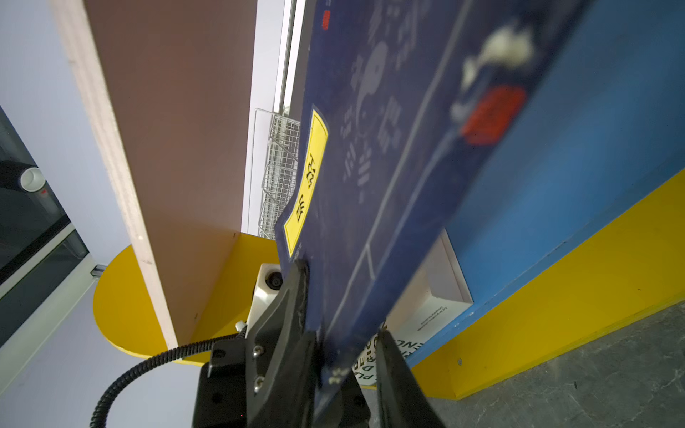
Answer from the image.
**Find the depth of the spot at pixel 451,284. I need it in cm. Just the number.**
21.4

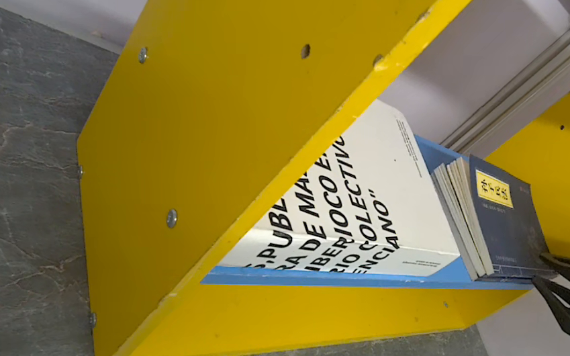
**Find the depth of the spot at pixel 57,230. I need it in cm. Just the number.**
40.2

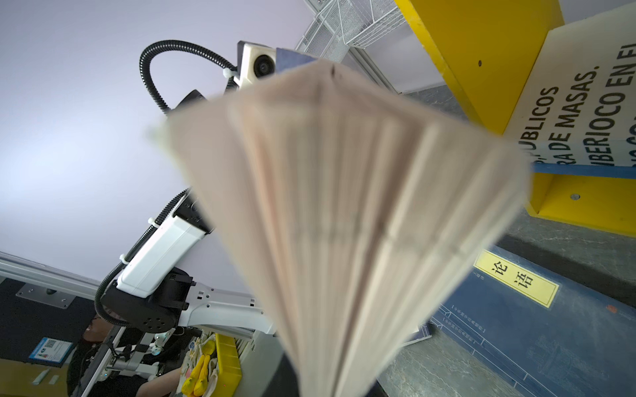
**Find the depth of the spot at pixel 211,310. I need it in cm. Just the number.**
42.2

